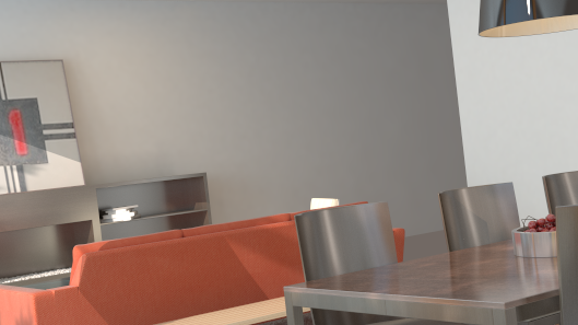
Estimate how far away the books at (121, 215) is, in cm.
1002.9
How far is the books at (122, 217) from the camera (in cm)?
1002.9
